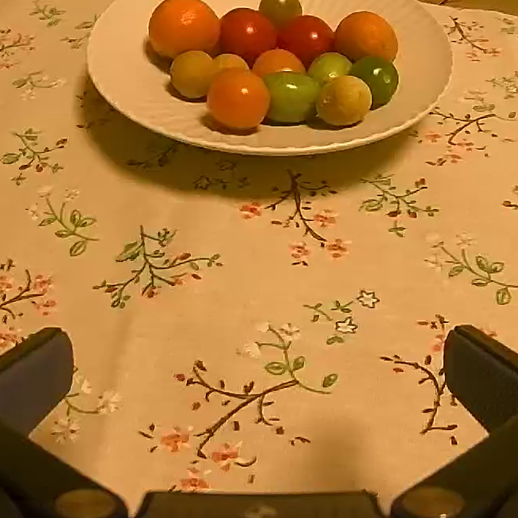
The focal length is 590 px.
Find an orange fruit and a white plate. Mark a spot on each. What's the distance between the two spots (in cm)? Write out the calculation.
Orange fruit: at (181, 24), depth ~ 31.4 cm
White plate: at (128, 81), depth ~ 30.6 cm
Gap across the image ~ 4.3 cm
Depth gap = 31.4 - 30.6 = 0.8 cm
Total distance = sqrt(gap across the image**2 + depth gap**2) = sqrt(4.3**2 + 0.8**2) = 4.4 cm
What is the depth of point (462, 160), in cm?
30.9
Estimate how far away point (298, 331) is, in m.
0.237
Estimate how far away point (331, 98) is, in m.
0.286
